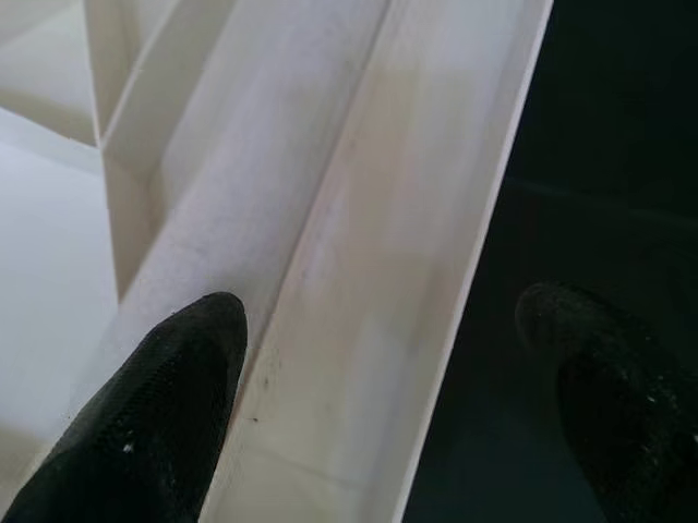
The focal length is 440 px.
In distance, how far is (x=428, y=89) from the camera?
182mm

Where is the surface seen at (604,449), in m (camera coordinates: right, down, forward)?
(0.042, 0.032, 0.072)

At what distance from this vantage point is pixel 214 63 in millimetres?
168

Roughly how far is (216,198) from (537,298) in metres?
0.088

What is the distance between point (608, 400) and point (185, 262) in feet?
0.326

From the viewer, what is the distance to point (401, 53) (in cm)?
18.2

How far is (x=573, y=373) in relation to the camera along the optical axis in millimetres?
80

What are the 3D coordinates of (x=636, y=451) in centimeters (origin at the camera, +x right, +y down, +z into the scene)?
(4.2, 2.9, 6.5)

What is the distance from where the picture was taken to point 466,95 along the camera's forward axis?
184mm

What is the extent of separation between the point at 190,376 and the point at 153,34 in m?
0.161

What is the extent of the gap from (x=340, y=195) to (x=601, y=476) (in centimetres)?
10.9

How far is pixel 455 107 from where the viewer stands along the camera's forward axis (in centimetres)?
18.3

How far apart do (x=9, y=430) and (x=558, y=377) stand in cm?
15.8

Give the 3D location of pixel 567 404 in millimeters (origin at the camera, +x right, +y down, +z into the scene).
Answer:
(41, 28, 83)

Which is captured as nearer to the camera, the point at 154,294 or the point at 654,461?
the point at 654,461

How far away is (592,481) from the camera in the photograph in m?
0.075

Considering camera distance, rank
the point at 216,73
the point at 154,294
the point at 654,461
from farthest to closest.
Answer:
1. the point at 216,73
2. the point at 154,294
3. the point at 654,461

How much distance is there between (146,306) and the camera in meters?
0.112

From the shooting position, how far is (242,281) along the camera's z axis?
0.391 feet

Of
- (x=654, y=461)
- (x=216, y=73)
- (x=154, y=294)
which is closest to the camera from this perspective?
(x=654, y=461)
